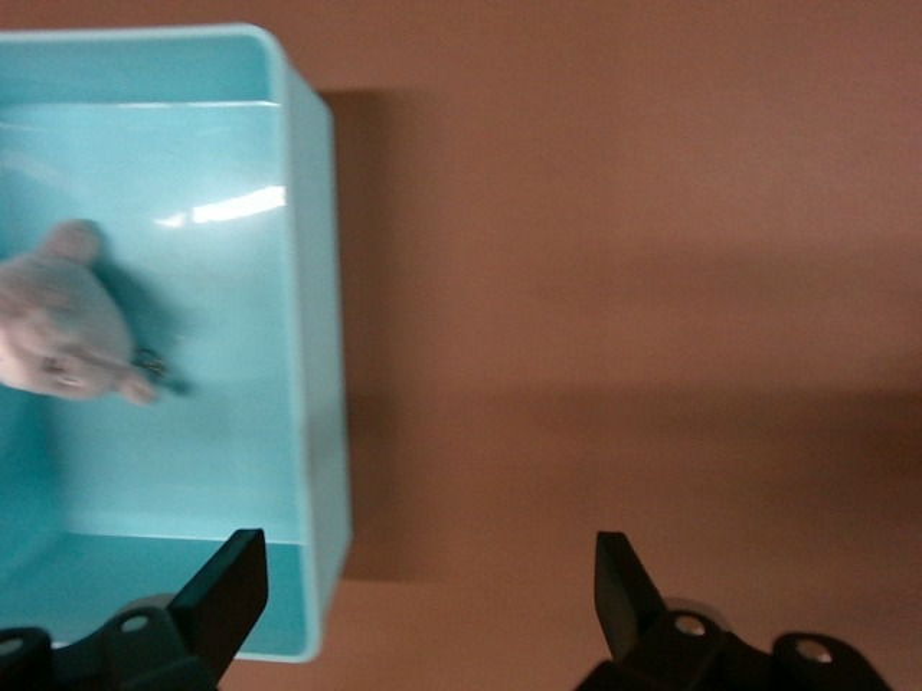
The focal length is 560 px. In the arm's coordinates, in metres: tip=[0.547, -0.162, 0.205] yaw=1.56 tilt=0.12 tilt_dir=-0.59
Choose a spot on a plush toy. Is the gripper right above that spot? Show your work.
Plush toy: pixel (65, 337)
Going straight down, the gripper lands at: (470, 387)
Error right in the picture ≈ -0.213 m
Error up in the picture ≈ 0.048 m
Picture right, in the arm's axes = (cos(yaw), sin(yaw)) = (cos(1.56), sin(1.56)) = (0.011, 1.000)
Picture up, in the arm's axes = (-sin(yaw), cos(yaw)) = (-1.000, 0.011)
Move = error right × picture right + error up × picture up = -0.213 × (0.011, 1.000) + 0.048 × (-1.000, 0.011) = (-0.050, -0.212) m
Target = tip + move = (0.547, -0.162) + (-0.050, -0.212) = (0.497, -0.374) m
Length of the move = √((-0.050)² + (-0.212)²) = 0.218 m
Lined up (within 0.02 m)? 0.218 ≥ 0.02, so no
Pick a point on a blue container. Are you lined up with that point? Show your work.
Blue container: pixel (183, 140)
Going straight down, the gripper lands at: (470, 387)
Error right in the picture ≈ -0.175 m
Error up in the picture ≈ 0.160 m
Picture right, in the arm's axes = (cos(yaw), sin(yaw)) = (cos(1.56), sin(1.56)) = (0.011, 1.000)
Picture up, in the arm's axes = (-sin(yaw), cos(yaw)) = (-1.000, 0.011)
Move = error right × picture right + error up × picture up = -0.175 × (0.011, 1.000) + 0.160 × (-1.000, 0.011) = (-0.162, -0.173) m
Target = tip + move = (0.547, -0.162) + (-0.162, -0.173) = (0.385, -0.335) m
Length of the move = √((-0.162)² + (-0.173)²) = 0.237 m
Lined up (within 0.02 m)? 0.237 ≥ 0.02, so no
